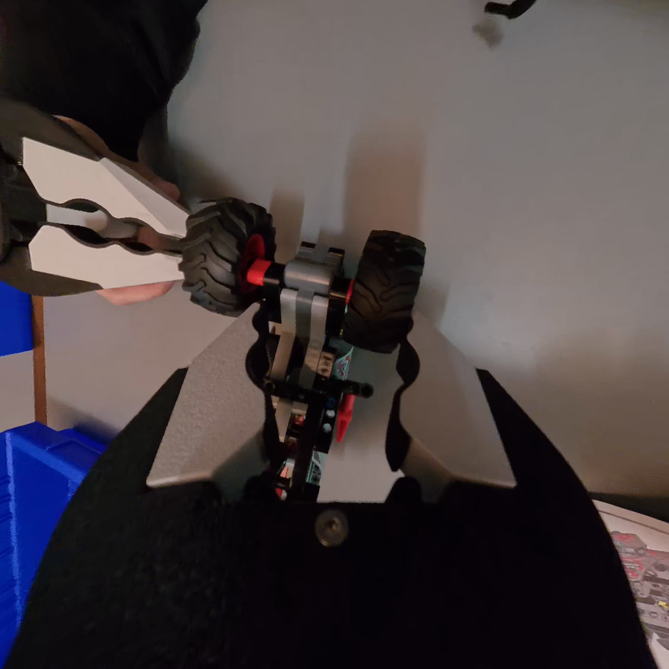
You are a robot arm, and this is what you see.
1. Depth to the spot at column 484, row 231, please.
approximately 17.3 centimeters
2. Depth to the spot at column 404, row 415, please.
approximately 7.6 centimeters
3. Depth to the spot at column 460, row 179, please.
approximately 17.4 centimeters
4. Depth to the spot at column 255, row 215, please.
approximately 13.0 centimeters
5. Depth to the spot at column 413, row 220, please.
approximately 18.6 centimeters
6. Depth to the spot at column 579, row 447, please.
approximately 17.0 centimeters
